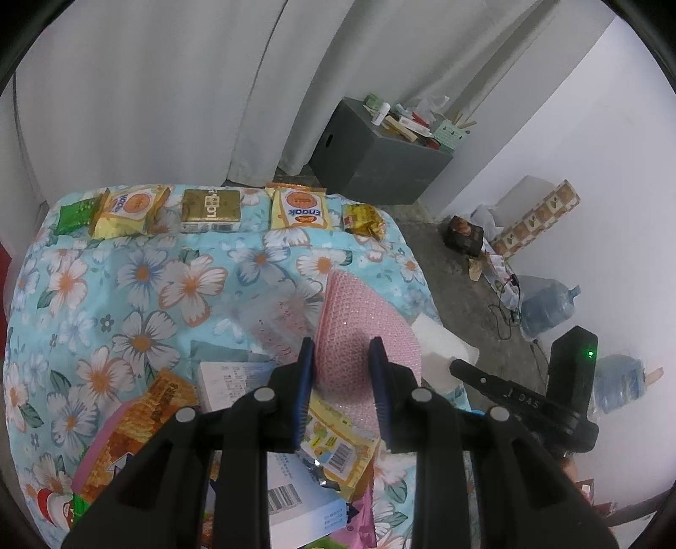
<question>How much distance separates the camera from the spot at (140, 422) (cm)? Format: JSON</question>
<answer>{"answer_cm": 12}</answer>
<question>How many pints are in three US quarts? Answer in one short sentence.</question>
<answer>There are six pints in three US quarts.</answer>
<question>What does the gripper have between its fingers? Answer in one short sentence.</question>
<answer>It has a pink bubble-wrap pouch between its fingers.</answer>
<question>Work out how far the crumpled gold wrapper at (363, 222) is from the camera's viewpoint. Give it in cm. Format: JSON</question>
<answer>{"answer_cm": 35}</answer>
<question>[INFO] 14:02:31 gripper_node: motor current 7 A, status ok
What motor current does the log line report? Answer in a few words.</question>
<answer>7 A</answer>
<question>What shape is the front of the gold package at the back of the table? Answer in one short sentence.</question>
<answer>Its front is rectangular.</answer>
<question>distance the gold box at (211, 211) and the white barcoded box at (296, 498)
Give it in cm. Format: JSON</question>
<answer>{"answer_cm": 27}</answer>
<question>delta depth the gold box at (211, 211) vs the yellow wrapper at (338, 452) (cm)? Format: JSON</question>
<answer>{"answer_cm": 11}</answer>
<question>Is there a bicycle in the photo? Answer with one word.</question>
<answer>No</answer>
